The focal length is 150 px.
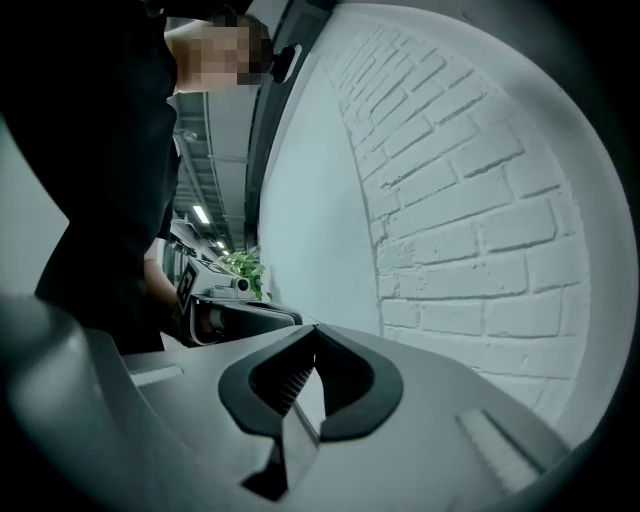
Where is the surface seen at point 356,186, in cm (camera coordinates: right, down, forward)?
(10.0, -18.0, 39.8)

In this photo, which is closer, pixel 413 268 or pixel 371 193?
pixel 413 268

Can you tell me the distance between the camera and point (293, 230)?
2.932ft

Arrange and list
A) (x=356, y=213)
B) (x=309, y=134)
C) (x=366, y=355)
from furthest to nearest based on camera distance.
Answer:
(x=309, y=134), (x=356, y=213), (x=366, y=355)

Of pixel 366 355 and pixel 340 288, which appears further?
pixel 340 288

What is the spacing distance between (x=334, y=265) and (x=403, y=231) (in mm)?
270

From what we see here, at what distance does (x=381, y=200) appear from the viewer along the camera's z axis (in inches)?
12.72

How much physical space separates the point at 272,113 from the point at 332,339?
2.304 meters

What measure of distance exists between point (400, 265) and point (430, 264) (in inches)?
2.50

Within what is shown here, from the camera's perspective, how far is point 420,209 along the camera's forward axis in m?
0.241

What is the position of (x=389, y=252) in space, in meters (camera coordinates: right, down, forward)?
(0.148, 0.004, 0.308)

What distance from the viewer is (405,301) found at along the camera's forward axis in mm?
267

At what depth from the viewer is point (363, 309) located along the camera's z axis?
14.71 inches

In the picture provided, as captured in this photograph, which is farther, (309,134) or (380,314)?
(309,134)

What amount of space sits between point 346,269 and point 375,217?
6.98 inches

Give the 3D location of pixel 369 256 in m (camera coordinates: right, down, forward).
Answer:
(0.120, 0.014, 0.360)

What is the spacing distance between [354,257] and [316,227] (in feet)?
0.876

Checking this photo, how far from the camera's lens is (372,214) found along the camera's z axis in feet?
1.148

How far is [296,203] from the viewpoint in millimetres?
855

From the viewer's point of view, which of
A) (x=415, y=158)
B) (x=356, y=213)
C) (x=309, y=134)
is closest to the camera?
(x=415, y=158)

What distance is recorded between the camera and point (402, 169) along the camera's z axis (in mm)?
267

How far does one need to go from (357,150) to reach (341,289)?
1.382 ft

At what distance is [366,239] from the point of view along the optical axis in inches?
14.54
